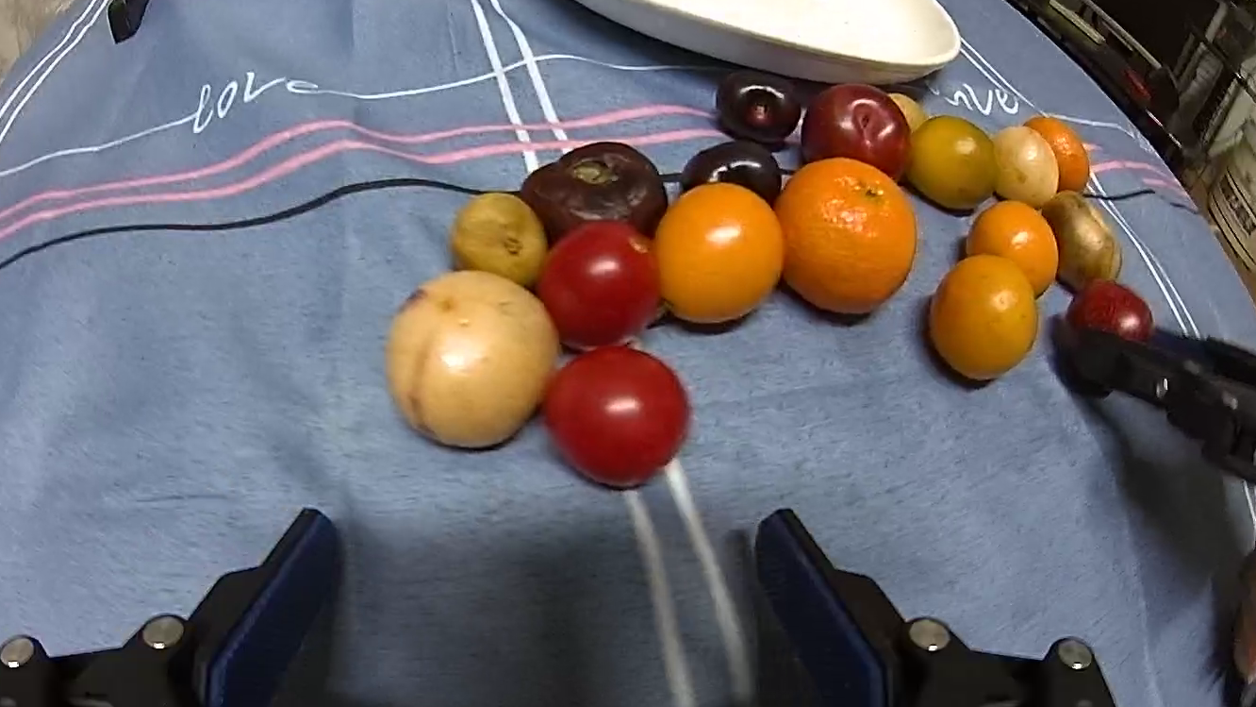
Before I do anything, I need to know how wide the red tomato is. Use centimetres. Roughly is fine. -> 3 cm
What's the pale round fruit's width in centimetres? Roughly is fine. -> 4 cm
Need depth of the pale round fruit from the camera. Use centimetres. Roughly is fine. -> 12 cm
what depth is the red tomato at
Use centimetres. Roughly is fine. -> 12 cm
